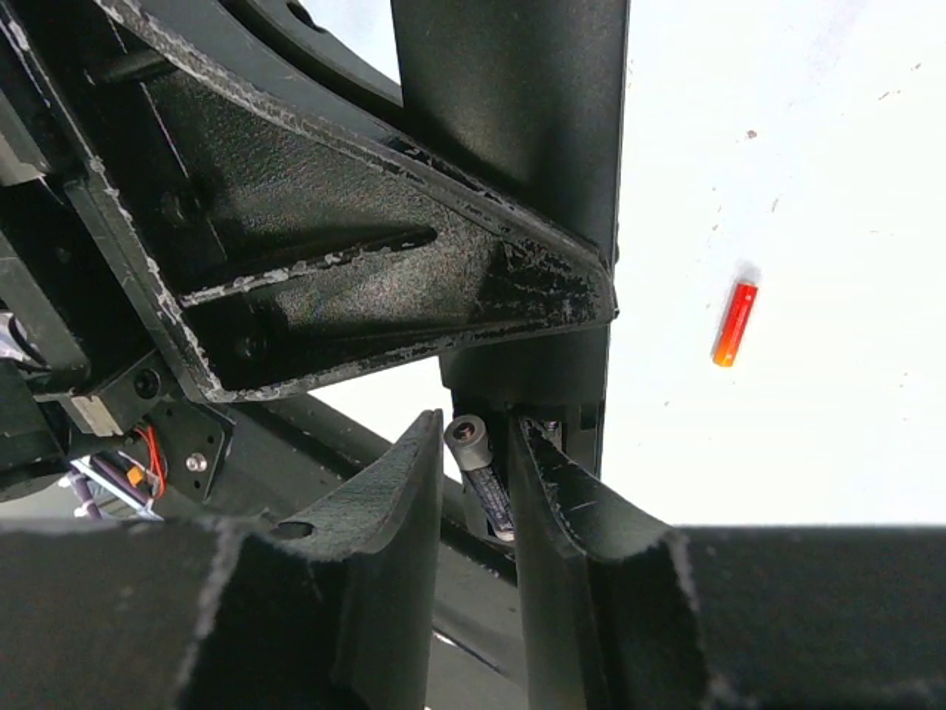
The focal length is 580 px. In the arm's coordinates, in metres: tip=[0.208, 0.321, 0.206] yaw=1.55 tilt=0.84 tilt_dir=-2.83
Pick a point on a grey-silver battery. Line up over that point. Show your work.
Grey-silver battery: at (464, 437)
Spot straight below the gripper: (474, 423)
Error right in the image ≈ 0.002 m
Error up in the image ≈ -0.001 m
Image right, in the arm's axes = (cos(yaw), sin(yaw)) = (cos(1.55), sin(1.55)) = (0.021, 1.000)
Image up, in the arm's axes = (-sin(yaw), cos(yaw)) = (-1.000, 0.021)
Move = error right × image right + error up × image up = 0.002 × (0.021, 1.000) + (-0.001) × (-1.000, 0.021) = (0.001, 0.002) m
Target = tip + move = (0.208, 0.321) + (0.001, 0.002) = (0.209, 0.323) m
Distance to move = √(0.001² + 0.002²) = 0.002 m
Lined up to begin with (within 0.02 m)? 0.002 < 0.02, so yes
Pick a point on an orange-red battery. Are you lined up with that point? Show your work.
Orange-red battery: at (744, 296)
Spot straight below the gripper: (474, 423)
Error right in the image ≈ 0.076 m
Error up in the image ≈ 0.031 m
Image right, in the arm's axes = (cos(yaw), sin(yaw)) = (cos(1.55), sin(1.55)) = (0.021, 1.000)
Image up, in the arm's axes = (-sin(yaw), cos(yaw)) = (-1.000, 0.021)
Move = error right × image right + error up × image up = 0.076 × (0.021, 1.000) + 0.031 × (-1.000, 0.021) = (-0.029, 0.077) m
Target = tip + move = (0.208, 0.321) + (-0.029, 0.077) = (0.179, 0.398) m
Distance to move = √((-0.029)² + 0.077²) = 0.082 m
Lined up (within 0.02 m)? 0.082 ≥ 0.02, so no
